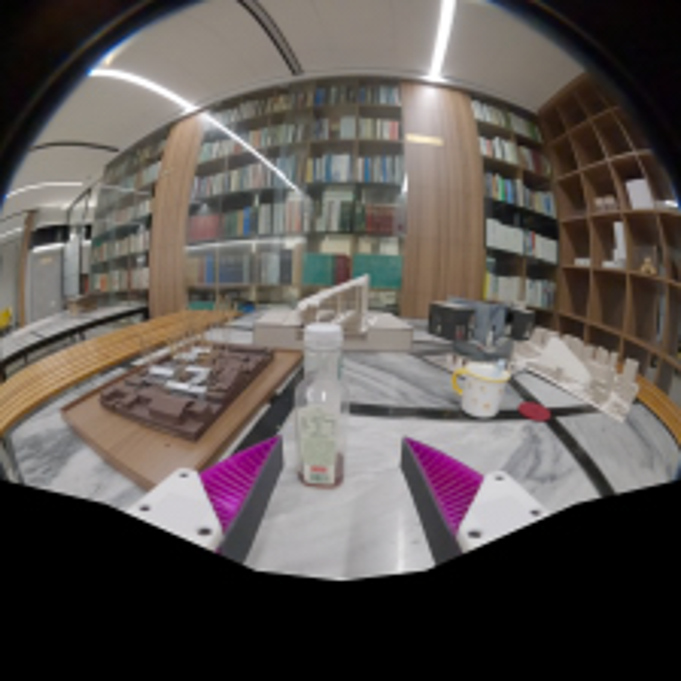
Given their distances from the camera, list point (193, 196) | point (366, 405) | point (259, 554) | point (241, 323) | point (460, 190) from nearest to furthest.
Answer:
point (259, 554)
point (366, 405)
point (241, 323)
point (460, 190)
point (193, 196)

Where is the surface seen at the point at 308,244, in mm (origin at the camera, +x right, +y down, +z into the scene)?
(-297, -872, 2328)

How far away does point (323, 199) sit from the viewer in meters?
2.194

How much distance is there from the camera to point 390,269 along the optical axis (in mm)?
2220

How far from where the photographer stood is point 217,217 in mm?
2327

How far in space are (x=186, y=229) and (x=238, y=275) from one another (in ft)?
2.972

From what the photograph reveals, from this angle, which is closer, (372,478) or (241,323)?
(372,478)

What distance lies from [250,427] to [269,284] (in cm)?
216.6

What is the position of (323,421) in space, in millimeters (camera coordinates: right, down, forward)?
(-19, 88, 280)

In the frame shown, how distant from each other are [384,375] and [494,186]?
2345 mm

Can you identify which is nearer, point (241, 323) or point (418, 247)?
point (241, 323)

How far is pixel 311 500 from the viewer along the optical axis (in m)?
0.284

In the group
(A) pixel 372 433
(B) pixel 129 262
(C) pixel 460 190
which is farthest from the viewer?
(B) pixel 129 262

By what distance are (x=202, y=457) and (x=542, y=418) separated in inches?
25.75

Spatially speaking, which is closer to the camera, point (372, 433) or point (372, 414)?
point (372, 433)

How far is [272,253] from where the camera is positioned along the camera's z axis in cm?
233.9

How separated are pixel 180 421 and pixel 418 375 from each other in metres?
0.583

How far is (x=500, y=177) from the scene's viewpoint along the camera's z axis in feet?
6.009

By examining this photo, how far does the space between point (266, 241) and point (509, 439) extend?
8.068 ft

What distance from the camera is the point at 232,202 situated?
234.2 cm

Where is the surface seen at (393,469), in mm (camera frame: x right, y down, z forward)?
(76, 186, 344)

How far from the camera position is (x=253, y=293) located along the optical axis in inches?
99.53

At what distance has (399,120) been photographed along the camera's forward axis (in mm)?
1842
